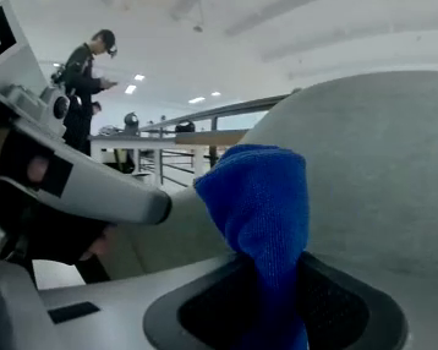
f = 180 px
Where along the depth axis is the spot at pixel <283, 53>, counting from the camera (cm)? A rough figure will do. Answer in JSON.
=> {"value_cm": 445}
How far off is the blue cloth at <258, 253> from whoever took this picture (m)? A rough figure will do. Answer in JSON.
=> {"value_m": 0.09}
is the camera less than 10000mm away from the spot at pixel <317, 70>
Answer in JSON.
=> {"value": true}
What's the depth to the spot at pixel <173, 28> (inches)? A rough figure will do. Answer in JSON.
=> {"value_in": 143}
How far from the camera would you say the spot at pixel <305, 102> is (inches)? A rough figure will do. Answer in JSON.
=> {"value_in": 6}
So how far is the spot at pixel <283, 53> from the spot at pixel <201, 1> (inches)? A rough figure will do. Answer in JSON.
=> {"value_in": 105}
